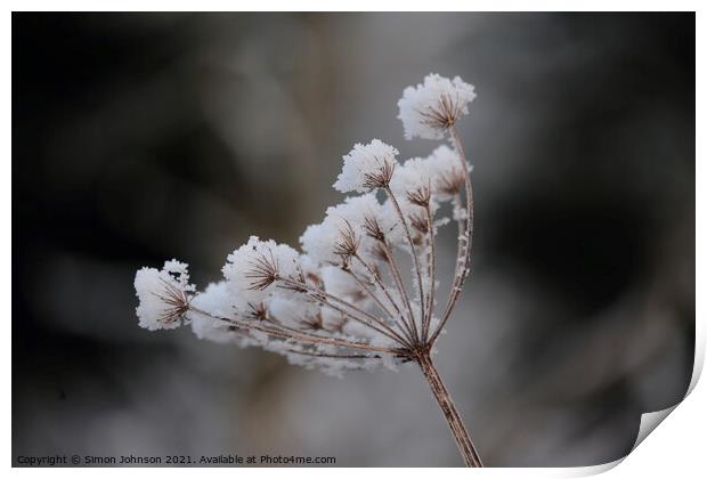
Q: Give an estimate of the overall length of the brown stalk at <462, 240>.
A: 4.2 centimetres end to end.
Q: Jaw opening for the brown stalk at <462, 240>?
A: roughly 0.2 centimetres
